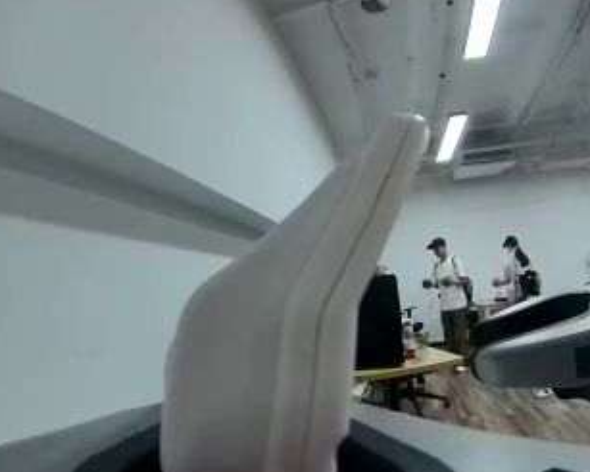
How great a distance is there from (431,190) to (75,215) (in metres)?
5.190

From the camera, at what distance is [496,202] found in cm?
441.1

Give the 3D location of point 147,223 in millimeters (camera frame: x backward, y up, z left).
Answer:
(-760, 39, 421)

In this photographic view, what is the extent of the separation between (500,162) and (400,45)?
2.822 metres

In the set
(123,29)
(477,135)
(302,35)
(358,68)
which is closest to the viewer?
(123,29)

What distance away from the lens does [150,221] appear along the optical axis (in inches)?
30.66

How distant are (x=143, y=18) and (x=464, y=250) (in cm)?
501.0

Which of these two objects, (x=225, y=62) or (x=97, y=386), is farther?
(x=225, y=62)

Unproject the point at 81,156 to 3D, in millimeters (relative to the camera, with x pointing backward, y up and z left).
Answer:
(-523, 182, 460)

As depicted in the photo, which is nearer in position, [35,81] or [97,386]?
[35,81]

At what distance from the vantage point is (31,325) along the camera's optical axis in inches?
15.93

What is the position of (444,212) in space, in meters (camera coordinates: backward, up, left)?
(-4.674, 0.411, -2.512)

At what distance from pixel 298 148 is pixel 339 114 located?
5.522ft

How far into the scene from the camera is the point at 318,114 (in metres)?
3.031

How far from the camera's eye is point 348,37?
2.345m

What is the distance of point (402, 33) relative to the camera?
232.7 centimetres

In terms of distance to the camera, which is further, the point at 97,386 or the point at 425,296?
the point at 425,296

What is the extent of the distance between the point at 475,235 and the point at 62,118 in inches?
206.43

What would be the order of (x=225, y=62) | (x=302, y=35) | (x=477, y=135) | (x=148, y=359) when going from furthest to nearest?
(x=477, y=135) > (x=302, y=35) > (x=225, y=62) > (x=148, y=359)

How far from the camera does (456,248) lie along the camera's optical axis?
4.487m

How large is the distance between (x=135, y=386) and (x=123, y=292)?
0.249 meters

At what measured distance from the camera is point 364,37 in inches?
92.91

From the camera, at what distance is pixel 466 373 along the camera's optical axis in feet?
9.752
